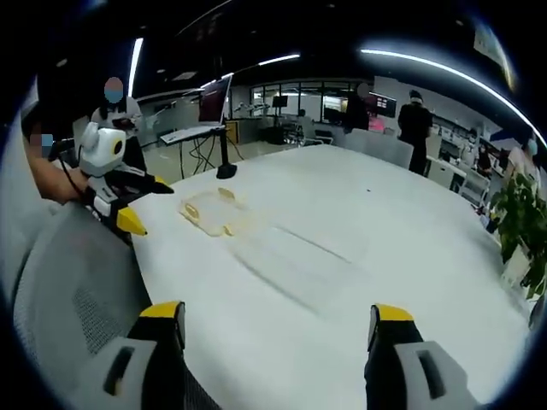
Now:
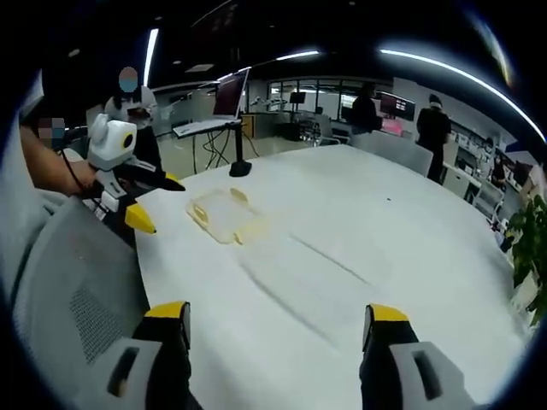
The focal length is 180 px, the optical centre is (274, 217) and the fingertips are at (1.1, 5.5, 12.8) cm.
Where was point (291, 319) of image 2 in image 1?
[281, 297]
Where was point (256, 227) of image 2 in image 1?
[244, 221]
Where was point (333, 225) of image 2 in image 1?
[318, 215]
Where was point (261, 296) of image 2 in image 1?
[252, 280]
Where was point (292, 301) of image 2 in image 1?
[282, 282]
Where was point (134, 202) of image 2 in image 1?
[126, 205]
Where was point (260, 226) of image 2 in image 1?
[248, 220]
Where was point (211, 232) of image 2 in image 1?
[202, 227]
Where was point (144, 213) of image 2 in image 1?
[135, 215]
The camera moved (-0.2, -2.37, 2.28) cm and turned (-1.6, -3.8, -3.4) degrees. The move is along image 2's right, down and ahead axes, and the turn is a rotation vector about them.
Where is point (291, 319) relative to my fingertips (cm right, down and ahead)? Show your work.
Match in image 1: (281, 297)
Lens distortion: too large to triangulate
Depth by eye ~ 19.1 cm
Right of the camera ~ 2.0 cm
Down from the camera ~ 12.2 cm
Offset = (right, down, depth) - fingertips = (2.0, 12.2, 19.1) - (1.1, 5.5, 12.8) = (0.9, 6.7, 6.3) cm
Between the fingers? no
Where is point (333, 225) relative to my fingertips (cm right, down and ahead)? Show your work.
Match in image 1: (318, 215)
Lens distortion: small
Corrected for the turn = (318, 215) rotated by (1.6, 3.8, 3.4) degrees = (331, 213)
Disparity in y = 213 - 225 = -12 px
Pixels from centre = 213 - 217 = -4 px
Depth = (focal length * move down - pixels from centre * move ahead) / disparity = (180 * (-2.37) - (-4) * 2.28) / (-12) = (-426.6 - (-9.12)) / (-12) = -417.48 / (-12) = 34.8 cm
Right of the camera ~ 11.8 cm
Down from the camera ~ 1.6 cm
Offset = (right, down, depth) - fingertips = (11.8, 1.6, 34.8) - (1.1, 5.5, 12.8) = (10.7, -3.9, 22.0) cm
Between the fingers? no
